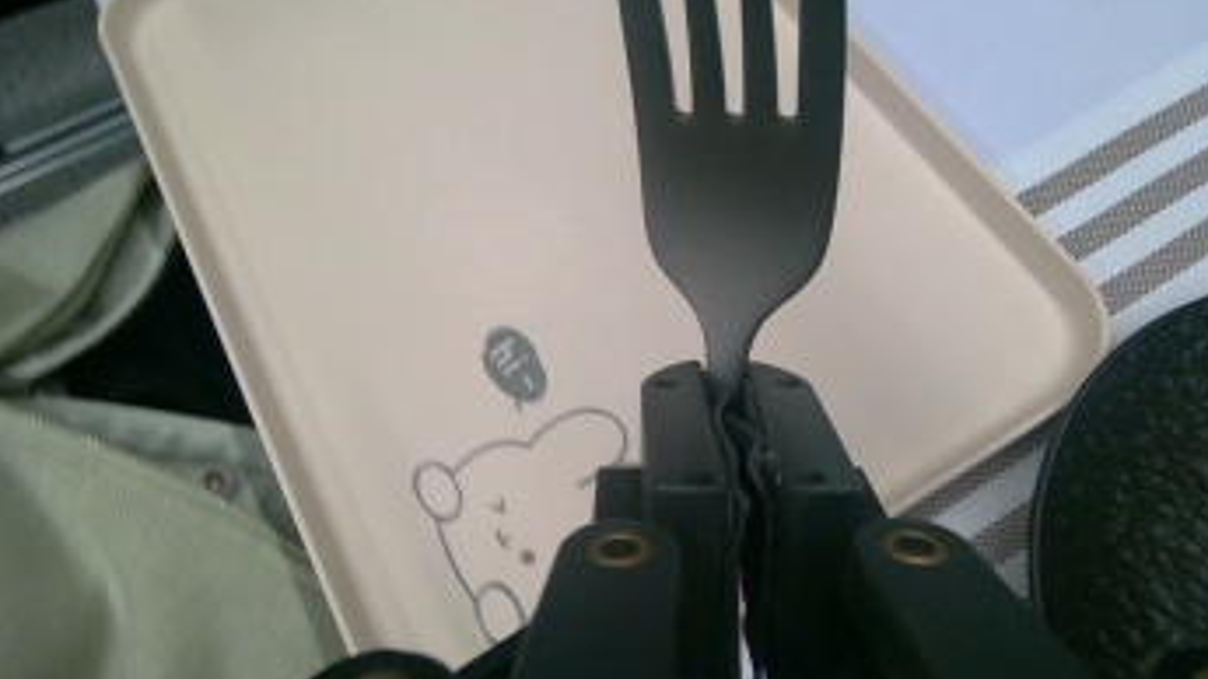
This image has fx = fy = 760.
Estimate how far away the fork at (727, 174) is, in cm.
10.1
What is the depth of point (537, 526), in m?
0.248
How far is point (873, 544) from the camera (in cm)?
7.0
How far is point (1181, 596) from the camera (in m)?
0.219
